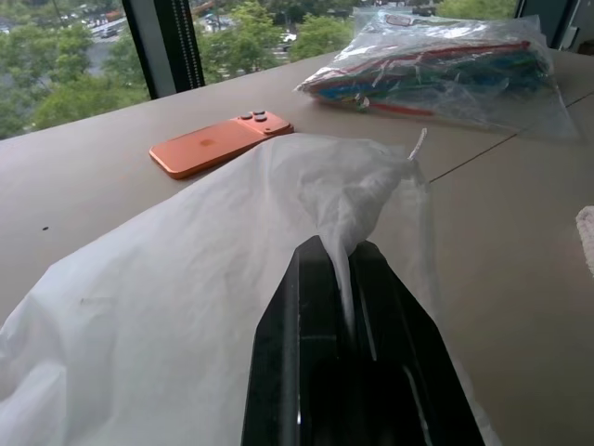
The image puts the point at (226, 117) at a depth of 49.3 centimetres.
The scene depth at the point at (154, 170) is 39.7 centimetres.
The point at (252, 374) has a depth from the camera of 5.9 centimetres.
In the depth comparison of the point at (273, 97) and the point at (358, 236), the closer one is the point at (358, 236).
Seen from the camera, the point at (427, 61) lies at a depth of 48.1 centimetres.
